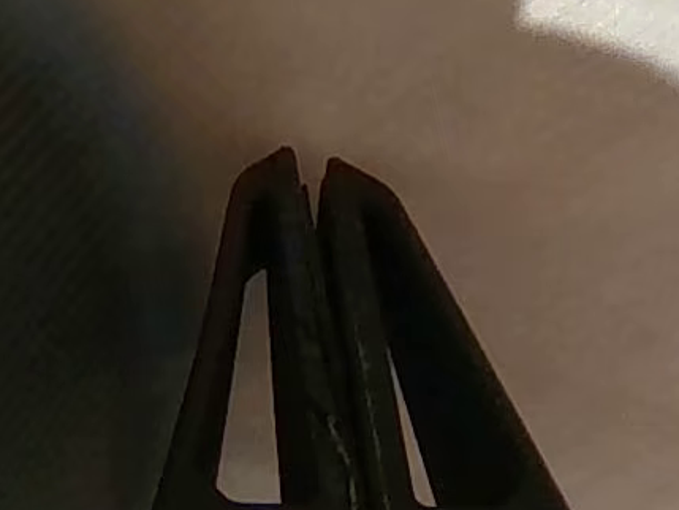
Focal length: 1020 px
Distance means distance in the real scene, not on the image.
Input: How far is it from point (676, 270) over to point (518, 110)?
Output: 1.1 inches
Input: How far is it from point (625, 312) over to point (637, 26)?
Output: 1.3 inches
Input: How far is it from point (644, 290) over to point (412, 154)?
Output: 1.3 inches
